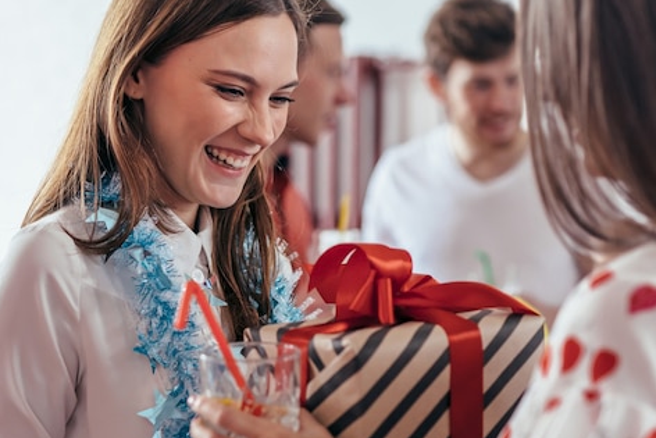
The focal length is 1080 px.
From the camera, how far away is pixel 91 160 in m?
1.26

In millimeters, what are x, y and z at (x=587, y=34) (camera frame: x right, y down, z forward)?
(186, -132, 777)

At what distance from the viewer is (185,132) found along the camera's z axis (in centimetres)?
124

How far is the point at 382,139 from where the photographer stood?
4109 mm

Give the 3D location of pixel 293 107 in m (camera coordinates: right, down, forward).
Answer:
(-0.08, -0.26, 2.57)

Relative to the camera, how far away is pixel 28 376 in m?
1.13

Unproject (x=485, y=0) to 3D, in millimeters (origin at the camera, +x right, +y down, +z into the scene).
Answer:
(412, -570, 2838)

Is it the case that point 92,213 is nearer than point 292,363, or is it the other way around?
point 292,363

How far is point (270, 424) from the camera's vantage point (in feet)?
3.00

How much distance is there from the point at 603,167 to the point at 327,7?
1738 millimetres

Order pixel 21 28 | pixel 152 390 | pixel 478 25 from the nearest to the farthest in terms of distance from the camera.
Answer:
pixel 152 390, pixel 478 25, pixel 21 28

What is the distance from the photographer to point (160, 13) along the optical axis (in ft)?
4.04

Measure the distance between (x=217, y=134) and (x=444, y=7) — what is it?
1.75 metres

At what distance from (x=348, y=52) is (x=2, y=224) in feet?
5.09

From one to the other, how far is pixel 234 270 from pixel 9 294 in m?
0.32

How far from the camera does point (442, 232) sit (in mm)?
2769

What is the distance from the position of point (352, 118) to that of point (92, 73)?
2812 millimetres

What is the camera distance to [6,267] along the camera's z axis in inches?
45.7

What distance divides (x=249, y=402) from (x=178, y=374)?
26cm

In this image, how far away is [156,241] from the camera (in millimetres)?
1251

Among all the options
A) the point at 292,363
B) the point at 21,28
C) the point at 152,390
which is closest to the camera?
the point at 292,363

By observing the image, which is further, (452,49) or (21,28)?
(21,28)

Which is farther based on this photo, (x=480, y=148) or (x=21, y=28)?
(x=21, y=28)
